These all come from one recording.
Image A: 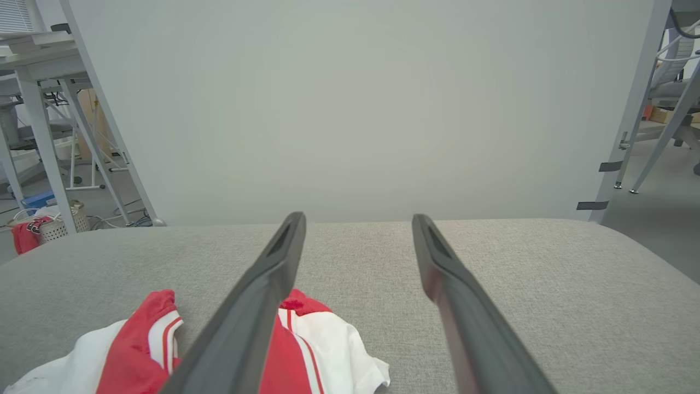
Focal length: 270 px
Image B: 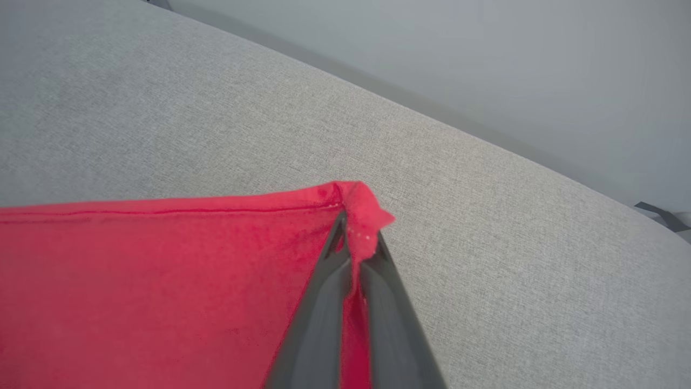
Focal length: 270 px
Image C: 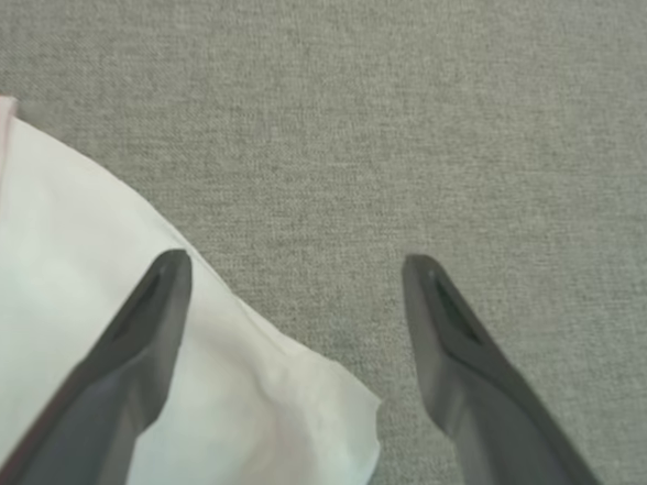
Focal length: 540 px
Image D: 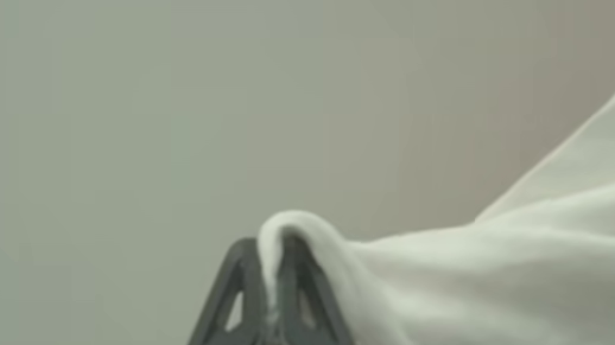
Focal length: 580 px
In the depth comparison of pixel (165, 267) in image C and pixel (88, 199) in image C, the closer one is pixel (165, 267) in image C.
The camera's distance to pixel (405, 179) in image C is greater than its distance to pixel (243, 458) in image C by 40 mm.
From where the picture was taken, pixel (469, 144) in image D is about 251 mm away.
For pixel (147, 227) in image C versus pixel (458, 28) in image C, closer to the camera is pixel (147, 227) in image C.
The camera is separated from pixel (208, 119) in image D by 248 mm.
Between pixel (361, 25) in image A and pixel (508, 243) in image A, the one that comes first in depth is pixel (508, 243) in image A.
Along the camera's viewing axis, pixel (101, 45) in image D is 249 mm out.
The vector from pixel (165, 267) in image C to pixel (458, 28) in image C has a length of 143 mm.
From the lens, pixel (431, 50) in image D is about 248 mm away.
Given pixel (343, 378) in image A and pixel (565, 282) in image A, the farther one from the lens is pixel (565, 282) in image A.
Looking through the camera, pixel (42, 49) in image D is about 249 mm away.
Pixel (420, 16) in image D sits 247 mm from the camera.
